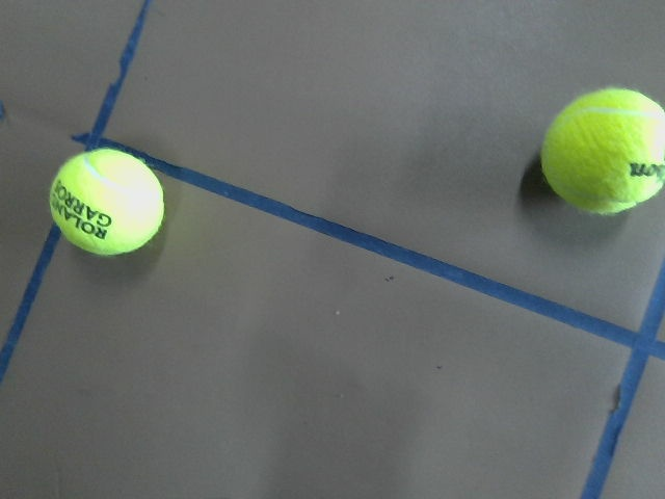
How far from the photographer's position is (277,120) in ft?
1.128

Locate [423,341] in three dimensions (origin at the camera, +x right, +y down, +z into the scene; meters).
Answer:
(0.059, 0.062, 0.316)

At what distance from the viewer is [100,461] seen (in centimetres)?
33.9

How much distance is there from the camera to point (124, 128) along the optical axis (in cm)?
36.1

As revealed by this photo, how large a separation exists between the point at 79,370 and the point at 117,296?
0.197ft

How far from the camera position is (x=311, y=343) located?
0.326 metres

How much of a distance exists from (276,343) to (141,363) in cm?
10.0

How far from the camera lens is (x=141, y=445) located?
336 millimetres

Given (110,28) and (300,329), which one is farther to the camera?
(110,28)

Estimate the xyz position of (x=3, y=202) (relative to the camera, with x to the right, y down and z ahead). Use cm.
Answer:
(-25.6, -3.5, 37.1)

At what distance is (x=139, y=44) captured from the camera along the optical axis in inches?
14.38

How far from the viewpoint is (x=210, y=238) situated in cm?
34.3

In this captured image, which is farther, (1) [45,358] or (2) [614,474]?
(1) [45,358]

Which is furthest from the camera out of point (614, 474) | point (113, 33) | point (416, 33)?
point (113, 33)

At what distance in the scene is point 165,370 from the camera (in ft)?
1.111

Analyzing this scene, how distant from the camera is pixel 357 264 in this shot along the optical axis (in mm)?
327

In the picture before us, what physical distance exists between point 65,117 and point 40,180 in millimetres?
52

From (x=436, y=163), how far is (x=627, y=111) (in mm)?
112

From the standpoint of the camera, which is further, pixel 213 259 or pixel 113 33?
pixel 113 33

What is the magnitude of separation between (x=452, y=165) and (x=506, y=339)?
0.119 meters

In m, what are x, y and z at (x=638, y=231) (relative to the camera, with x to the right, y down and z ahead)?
(0.193, -0.011, 0.304)

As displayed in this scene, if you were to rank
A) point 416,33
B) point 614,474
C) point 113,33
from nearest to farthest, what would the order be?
point 614,474
point 416,33
point 113,33

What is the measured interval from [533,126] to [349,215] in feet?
0.444
